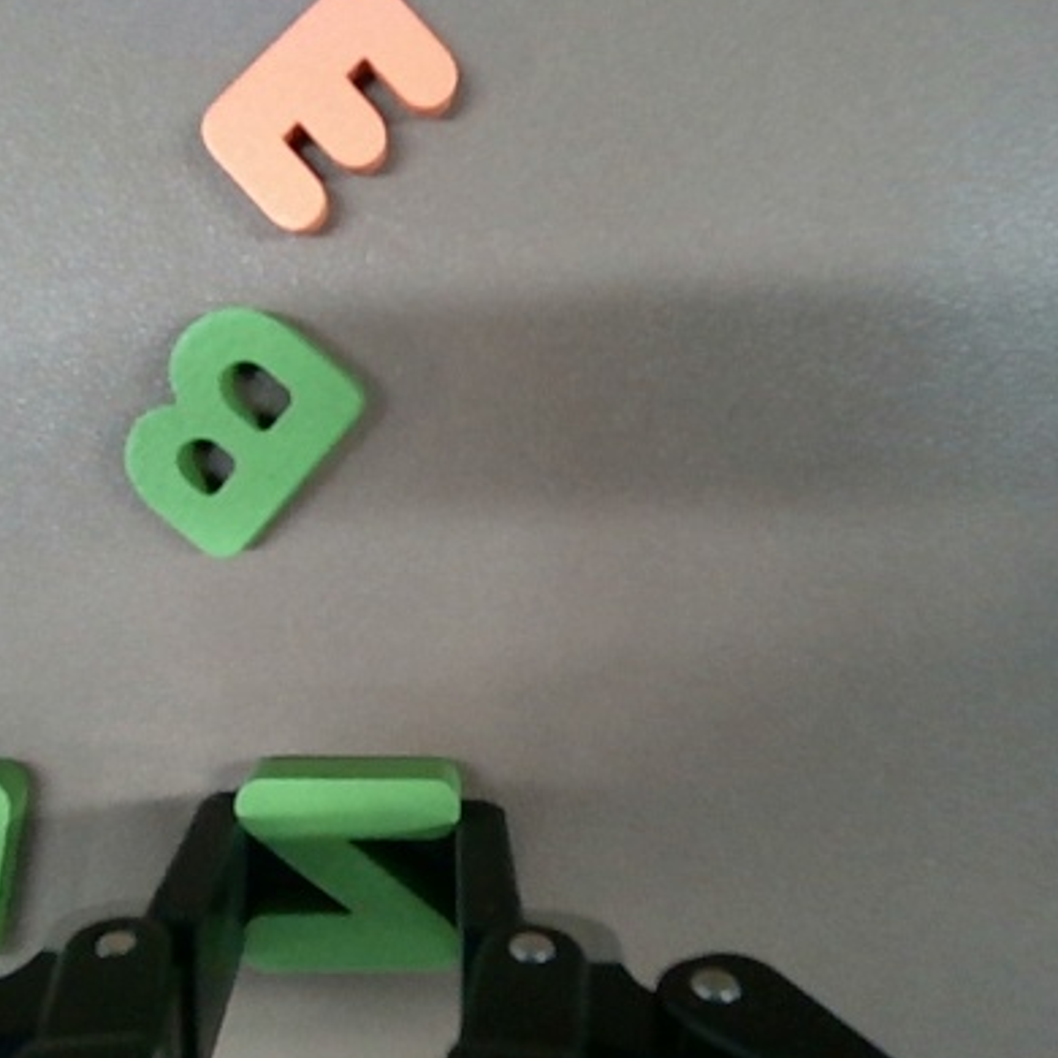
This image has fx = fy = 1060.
Range to the green letter @ [218, 514]? Report lengths in millimeters.

147 mm.

i wonder if the green letter @ [218, 514] is wider than 73 mm
Return a boolean.

False

